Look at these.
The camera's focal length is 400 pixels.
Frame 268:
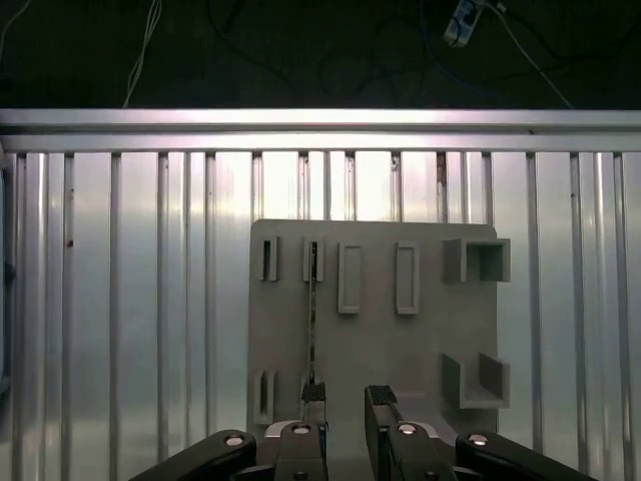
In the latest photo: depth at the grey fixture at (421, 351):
32.8 cm.
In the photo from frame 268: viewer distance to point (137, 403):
32.7 cm.
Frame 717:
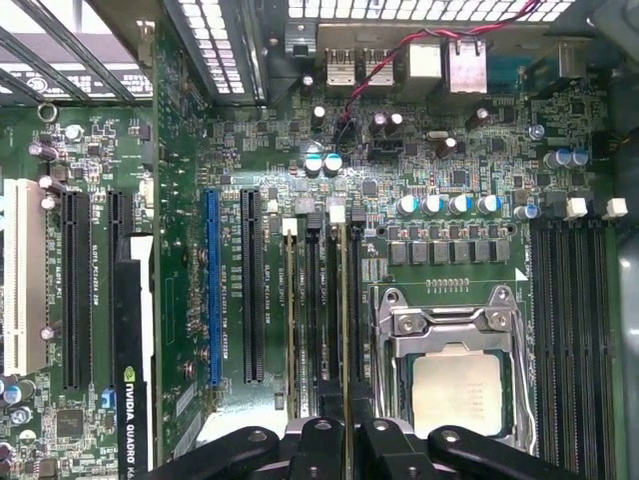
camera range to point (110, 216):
17.9 cm.
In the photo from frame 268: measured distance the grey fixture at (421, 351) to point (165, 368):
21.3 cm.
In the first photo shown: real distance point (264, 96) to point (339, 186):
90.3 cm.
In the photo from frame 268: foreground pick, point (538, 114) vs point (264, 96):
Point (538, 114).
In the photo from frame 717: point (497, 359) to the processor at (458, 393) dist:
2.5 cm.
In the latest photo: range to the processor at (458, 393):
18.7 cm.
